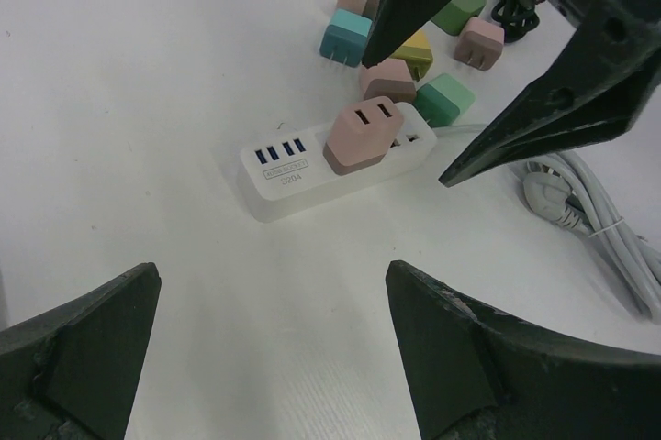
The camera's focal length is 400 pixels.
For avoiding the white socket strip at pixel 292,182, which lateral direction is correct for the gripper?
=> Left
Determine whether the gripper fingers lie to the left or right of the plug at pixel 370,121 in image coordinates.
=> Left
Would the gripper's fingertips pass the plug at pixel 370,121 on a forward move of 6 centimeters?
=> No
